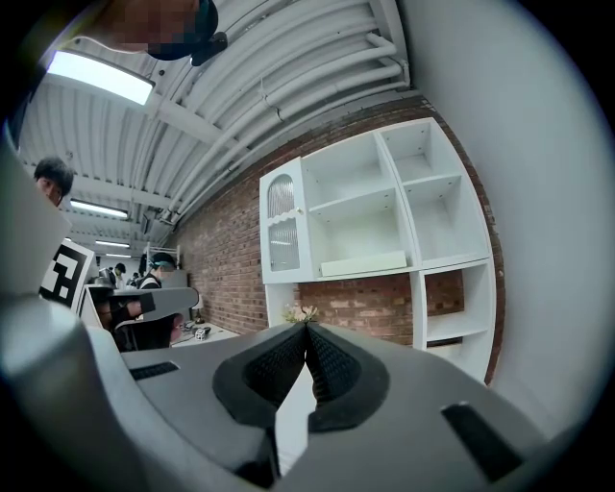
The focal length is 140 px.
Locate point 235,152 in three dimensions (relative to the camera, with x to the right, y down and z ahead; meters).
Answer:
(-0.725, -0.938, 1.229)

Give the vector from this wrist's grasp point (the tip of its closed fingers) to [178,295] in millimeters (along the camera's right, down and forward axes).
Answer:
(-163, 13, 40)

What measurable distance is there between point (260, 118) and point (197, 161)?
1.17 meters

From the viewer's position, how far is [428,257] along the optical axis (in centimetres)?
58.6

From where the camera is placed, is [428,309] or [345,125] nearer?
[428,309]

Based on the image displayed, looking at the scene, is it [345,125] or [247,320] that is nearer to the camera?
[345,125]

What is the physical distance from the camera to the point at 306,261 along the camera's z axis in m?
0.63

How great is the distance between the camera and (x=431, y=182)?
0.45 m

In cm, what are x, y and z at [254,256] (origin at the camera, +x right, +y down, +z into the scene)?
(-48.4, 9.8, 126.1)

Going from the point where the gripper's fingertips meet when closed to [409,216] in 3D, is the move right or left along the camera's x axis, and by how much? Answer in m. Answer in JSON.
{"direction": "right", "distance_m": 0.377}

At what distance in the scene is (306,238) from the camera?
2.090 ft

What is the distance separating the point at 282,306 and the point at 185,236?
2664 millimetres

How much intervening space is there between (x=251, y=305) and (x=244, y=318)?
0.612ft

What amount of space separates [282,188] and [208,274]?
1.63 meters

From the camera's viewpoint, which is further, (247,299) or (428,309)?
(247,299)

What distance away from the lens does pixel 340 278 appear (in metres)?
0.56

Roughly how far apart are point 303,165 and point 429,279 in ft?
2.96

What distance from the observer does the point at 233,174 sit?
1.62 metres

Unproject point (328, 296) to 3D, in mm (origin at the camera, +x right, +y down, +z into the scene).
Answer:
(127, 322, 879)

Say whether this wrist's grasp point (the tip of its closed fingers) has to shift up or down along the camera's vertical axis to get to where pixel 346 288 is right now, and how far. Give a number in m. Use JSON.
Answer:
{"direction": "down", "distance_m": 0.208}

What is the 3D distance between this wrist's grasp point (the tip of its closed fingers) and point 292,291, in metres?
0.87

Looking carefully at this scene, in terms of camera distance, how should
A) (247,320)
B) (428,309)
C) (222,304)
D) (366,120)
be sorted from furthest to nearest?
(222,304) → (247,320) → (366,120) → (428,309)

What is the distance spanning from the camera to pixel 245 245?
1.33 metres

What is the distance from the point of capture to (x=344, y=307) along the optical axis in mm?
820

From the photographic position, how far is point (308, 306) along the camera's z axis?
93.3 cm

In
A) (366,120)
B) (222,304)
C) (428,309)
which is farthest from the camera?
(222,304)

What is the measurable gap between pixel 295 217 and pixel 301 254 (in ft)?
0.58
